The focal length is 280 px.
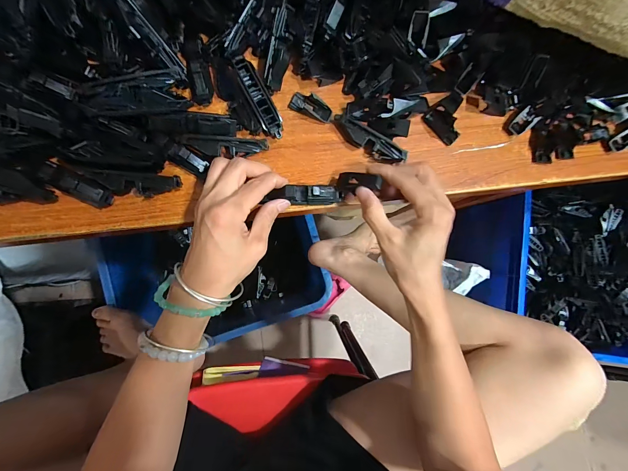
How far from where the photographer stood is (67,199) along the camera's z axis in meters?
0.25

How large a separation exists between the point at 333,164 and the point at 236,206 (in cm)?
11.5

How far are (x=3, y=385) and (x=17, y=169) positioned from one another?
35.7 cm

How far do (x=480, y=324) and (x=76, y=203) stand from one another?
1.498 ft

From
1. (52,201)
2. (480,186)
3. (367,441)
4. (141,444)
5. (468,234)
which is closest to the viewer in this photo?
(141,444)

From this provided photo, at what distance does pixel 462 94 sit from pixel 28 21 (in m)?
0.38

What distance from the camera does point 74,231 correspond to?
0.829 feet

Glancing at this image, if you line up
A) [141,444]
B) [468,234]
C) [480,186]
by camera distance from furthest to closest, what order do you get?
[468,234] → [480,186] → [141,444]

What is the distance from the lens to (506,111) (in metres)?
0.31

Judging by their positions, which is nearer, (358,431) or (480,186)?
(480,186)

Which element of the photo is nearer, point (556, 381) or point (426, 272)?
point (426, 272)

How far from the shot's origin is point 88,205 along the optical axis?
254 millimetres

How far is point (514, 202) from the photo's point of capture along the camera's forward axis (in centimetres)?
65.5

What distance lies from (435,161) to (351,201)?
0.10m

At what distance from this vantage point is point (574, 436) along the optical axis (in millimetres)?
956

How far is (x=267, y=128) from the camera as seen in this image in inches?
10.49

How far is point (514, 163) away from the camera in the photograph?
12.00 inches

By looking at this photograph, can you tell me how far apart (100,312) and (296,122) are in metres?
0.49

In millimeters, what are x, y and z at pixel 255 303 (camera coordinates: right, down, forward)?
(-151, 176, 729)

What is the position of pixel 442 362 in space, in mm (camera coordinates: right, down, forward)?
(118, 117, 258)

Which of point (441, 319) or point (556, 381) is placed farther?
point (556, 381)

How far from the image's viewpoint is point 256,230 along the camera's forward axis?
241 millimetres

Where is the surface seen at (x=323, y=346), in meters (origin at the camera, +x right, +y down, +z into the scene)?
(0.027, 0.334, 0.847)
